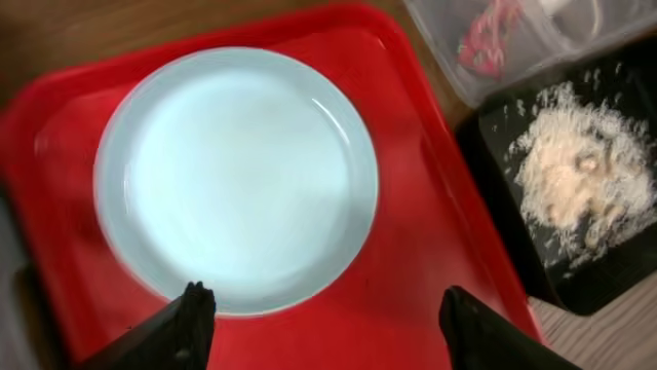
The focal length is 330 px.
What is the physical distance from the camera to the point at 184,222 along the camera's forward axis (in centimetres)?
22.7

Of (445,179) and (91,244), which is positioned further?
(445,179)

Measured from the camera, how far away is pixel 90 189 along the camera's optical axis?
220mm

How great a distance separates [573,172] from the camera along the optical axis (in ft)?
1.02

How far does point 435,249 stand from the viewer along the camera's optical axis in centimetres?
27.1

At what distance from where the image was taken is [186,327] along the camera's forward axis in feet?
0.26

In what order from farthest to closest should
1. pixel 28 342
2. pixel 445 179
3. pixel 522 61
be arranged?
pixel 445 179 > pixel 522 61 > pixel 28 342

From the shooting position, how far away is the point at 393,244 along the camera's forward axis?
0.26m

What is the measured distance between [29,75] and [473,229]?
348 mm

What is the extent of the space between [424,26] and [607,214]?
250 millimetres

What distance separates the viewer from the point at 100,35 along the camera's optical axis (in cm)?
24.1

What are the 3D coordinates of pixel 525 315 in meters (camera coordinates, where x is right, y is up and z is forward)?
(0.157, -0.103, 0.265)

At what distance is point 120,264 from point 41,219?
53 mm

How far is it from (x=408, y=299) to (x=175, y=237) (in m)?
0.18

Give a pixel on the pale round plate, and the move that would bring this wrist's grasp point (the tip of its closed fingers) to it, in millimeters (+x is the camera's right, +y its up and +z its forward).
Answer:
[236, 180], offset (-65, 38, 143)

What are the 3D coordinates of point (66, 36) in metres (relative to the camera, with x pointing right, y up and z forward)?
(-0.188, 0.107, 0.235)

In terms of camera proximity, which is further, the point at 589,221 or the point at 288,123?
the point at 589,221

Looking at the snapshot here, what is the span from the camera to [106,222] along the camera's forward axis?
0.686 feet
